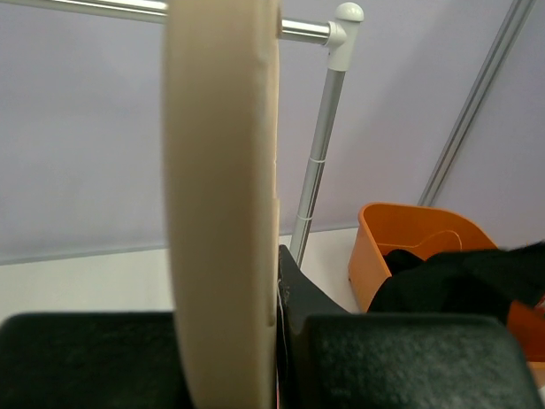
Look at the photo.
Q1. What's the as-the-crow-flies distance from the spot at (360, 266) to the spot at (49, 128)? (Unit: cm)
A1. 61

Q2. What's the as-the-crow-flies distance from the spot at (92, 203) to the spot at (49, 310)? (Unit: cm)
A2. 20

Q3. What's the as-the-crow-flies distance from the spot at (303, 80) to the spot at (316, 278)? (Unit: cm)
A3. 42

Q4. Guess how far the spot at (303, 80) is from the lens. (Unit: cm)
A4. 68

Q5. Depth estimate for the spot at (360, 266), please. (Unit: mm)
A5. 678

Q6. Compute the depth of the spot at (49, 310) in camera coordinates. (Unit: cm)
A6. 58

